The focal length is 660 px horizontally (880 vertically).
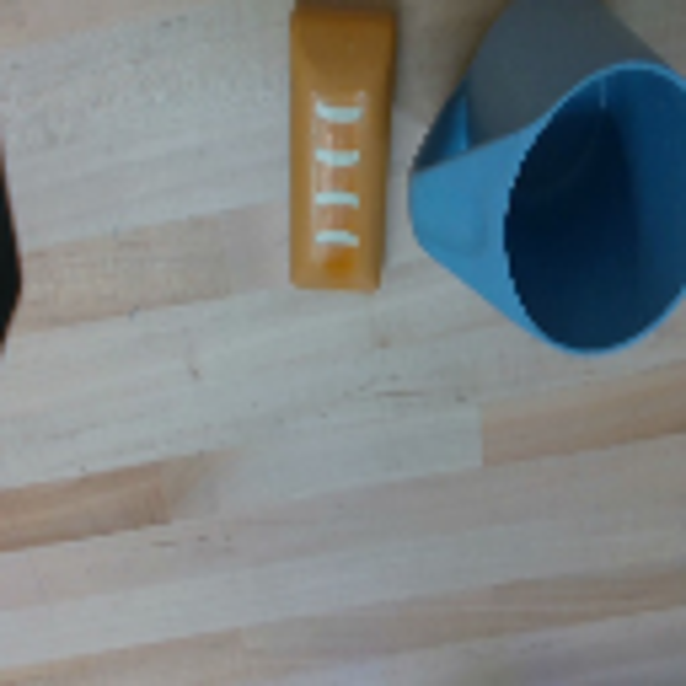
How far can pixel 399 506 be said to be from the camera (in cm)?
43.0

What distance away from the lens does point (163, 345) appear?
0.391 m

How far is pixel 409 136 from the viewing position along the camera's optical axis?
356mm

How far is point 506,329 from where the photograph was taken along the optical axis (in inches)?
15.31

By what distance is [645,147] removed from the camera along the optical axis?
1.026 feet

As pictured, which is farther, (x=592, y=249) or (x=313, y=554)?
(x=313, y=554)

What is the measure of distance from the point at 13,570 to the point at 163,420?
141 millimetres

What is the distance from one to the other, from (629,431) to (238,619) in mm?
274

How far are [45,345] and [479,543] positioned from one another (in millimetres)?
287

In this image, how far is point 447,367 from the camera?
1.299 ft

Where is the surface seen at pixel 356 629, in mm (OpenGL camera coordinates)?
(9, -151, -465)

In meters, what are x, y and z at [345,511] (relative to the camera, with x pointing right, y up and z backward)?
(0.001, -0.083, -0.431)

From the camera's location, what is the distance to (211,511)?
43.0 centimetres

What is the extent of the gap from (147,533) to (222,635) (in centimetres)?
8.0

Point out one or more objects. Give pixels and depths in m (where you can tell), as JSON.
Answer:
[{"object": "blue mug", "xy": [576, 200], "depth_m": 0.353}, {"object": "small orange block", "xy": [340, 147]}]

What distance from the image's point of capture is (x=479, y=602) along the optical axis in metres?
0.457
